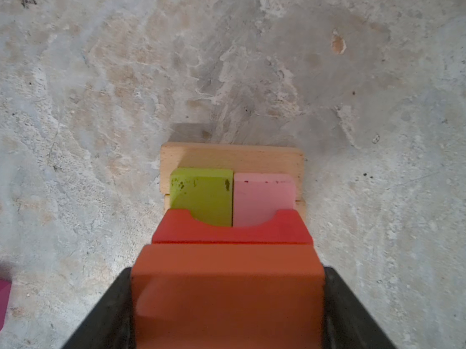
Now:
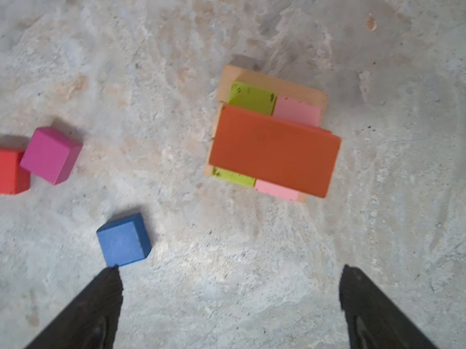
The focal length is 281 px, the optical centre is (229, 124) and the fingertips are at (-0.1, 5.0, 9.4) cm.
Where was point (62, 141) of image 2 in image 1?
out of view
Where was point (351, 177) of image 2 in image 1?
[356, 241]
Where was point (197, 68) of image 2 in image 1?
[131, 152]
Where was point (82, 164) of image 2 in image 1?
[17, 305]
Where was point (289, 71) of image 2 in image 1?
[249, 128]
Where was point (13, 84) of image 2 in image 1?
out of view
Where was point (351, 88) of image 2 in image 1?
[331, 131]
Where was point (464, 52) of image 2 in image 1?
[465, 52]
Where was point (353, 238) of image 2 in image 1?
[375, 315]
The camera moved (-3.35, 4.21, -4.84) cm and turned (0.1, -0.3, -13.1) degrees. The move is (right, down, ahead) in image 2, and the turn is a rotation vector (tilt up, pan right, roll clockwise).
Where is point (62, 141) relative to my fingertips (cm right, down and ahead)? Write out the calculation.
Match in image 1: out of view, so can't triangulate
Depth by eye ≈ 20.9 cm
Right of the camera ≈ -12.3 cm
Down from the camera ≈ 1.1 cm
Offset = (right, down, depth) − fingertips = (-12.3, 1.1, 20.9) − (-0.1, 5.0, 9.4) = (-12.2, -3.9, 11.5) cm
Between the fingers? no
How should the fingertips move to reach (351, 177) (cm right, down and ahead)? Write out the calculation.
Match in image 1: (356, 241)
Lens distortion: small
Without the rotation = (356, 241) rotated by (-0.1, 0.3, 13.1) degrees = (328, 268)
Disparity in y = 268 − 177 = 91 px
Pixels from centre = 268 − 124 = 144 px
Depth = (focal length × move down − pixels from centre × move ahead) / disparity = (281 × 4.21 − 144 × (-4.84)) / 91 = (1183.01 − (-696.96)) / 91 = 1879.97 / 91 = 20.7 cm
Right of the camera ≈ 9.1 cm
Down from the camera ≈ 3.7 cm
Offset = (right, down, depth) − fingertips = (9.1, 3.7, 20.7) − (-0.1, 5.0, 9.4) = (9.2, -1.3, 11.3) cm
Between the fingers? no
